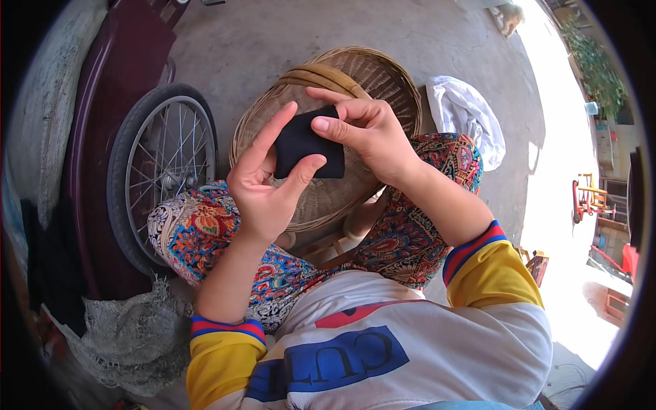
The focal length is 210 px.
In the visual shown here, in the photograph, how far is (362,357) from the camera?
193 mm

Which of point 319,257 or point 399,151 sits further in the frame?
point 319,257

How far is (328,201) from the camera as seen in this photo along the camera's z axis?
0.61 m

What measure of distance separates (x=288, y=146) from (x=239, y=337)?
0.812ft

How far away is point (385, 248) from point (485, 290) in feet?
0.71

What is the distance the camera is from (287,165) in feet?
0.58

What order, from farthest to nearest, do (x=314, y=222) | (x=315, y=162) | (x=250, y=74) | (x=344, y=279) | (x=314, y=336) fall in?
(x=250, y=74)
(x=314, y=222)
(x=344, y=279)
(x=314, y=336)
(x=315, y=162)

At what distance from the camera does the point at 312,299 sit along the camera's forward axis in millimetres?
352

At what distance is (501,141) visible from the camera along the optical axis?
64.0cm

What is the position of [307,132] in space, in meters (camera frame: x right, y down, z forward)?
(-0.015, -0.060, 0.178)

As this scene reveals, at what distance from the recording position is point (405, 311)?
0.23 metres

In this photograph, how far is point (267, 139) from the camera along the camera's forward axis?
152 mm

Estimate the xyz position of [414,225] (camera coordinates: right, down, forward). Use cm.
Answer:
(15.4, 4.3, 33.7)

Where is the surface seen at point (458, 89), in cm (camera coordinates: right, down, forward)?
(49.0, -40.6, 57.3)

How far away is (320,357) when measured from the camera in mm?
198

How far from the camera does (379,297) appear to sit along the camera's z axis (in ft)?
1.04

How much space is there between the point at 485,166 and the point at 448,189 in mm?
678

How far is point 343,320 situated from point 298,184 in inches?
8.54

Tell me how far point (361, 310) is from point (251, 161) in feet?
0.83

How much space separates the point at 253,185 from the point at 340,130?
8.9 cm

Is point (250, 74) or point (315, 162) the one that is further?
point (250, 74)

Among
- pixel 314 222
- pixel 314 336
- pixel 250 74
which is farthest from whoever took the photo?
pixel 250 74

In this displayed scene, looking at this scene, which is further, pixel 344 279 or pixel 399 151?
pixel 344 279
